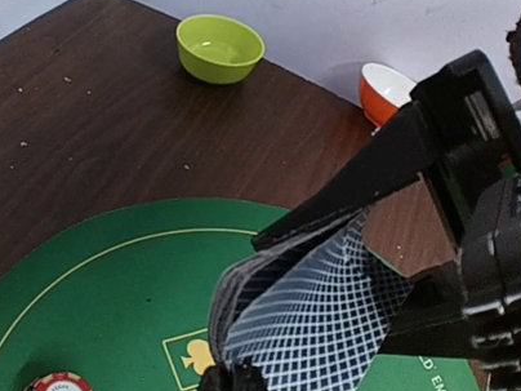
- What depth would a depth sensor at the camera report for the deck? Report lengths in cm.
- It's about 12.2 centimetres away.
- Would you mind estimating how wide the yellow-green bowl is? Report lengths in cm.
- 11.1 centimetres or so.
